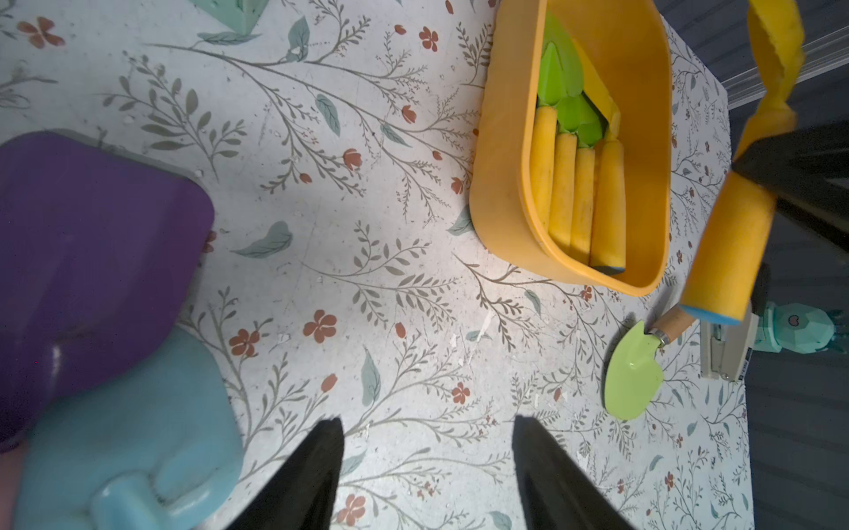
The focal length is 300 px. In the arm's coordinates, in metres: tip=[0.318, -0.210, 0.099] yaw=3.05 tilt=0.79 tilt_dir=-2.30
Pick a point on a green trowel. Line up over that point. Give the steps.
Green trowel: at (635, 374)
Spot straight below the gripper: (346, 380)
Gap right in the image: about 0.288 m
Gap up in the image: about -0.024 m, ignoring height (the point only appears above the landing spot because of the viewpoint)
Image right, in the arm's axes = (cos(yaw), sin(yaw)) = (cos(3.05), sin(3.05)) = (-0.996, 0.091)
Image up, in the arm's axes = (-sin(yaw), cos(yaw)) = (-0.091, -0.996)
Move = gap right * image right + gap up * image up = 0.288 * (-0.996, 0.091) + (-0.024) * (-0.091, -0.996) = (-0.285, 0.050) m
Goal = tip + move = (0.318, -0.210) + (-0.285, 0.050) = (0.033, -0.160) m
Length of the move = sqrt((-0.285)^2 + 0.050^2) = 0.289 m
Lined up to begin with (within 0.02 m)? 0.289 >= 0.02, so no
